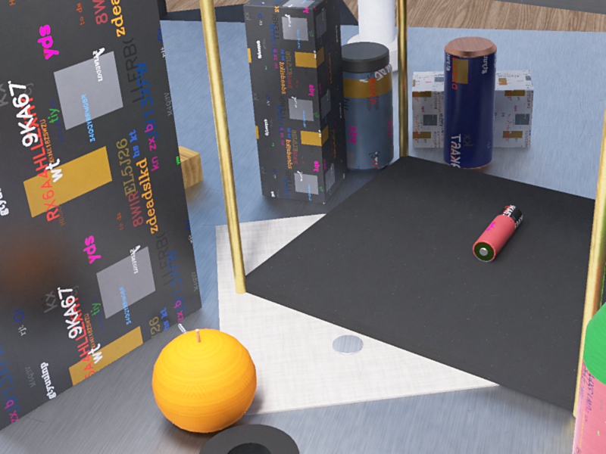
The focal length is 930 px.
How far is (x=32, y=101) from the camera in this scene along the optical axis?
625 mm

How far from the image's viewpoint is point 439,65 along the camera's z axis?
4.189 ft

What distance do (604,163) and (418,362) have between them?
237mm

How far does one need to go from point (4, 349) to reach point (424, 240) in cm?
38.3

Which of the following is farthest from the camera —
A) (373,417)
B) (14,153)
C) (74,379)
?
(74,379)

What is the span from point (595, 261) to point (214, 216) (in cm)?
45.3

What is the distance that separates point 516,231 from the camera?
861 mm

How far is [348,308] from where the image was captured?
773mm

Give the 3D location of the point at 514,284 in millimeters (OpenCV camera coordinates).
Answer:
(179, 48, 787)

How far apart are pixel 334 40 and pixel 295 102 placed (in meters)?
0.073

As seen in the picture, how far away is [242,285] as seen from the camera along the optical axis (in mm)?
818

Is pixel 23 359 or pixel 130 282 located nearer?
pixel 23 359

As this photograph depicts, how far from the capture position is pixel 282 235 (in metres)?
0.905

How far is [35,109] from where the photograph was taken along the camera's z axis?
628mm

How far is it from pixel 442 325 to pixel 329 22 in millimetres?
329

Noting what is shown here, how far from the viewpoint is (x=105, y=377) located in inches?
28.97

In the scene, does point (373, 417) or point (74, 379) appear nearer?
point (373, 417)

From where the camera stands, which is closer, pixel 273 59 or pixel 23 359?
pixel 23 359

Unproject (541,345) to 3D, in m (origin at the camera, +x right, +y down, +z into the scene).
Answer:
(0.183, 0.091, 0.713)

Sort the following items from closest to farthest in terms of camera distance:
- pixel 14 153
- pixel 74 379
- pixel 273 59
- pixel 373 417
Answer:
pixel 14 153
pixel 373 417
pixel 74 379
pixel 273 59

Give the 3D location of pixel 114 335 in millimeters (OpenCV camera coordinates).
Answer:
(-151, 87, 744)

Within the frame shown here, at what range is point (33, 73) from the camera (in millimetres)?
619

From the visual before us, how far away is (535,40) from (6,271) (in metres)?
0.924
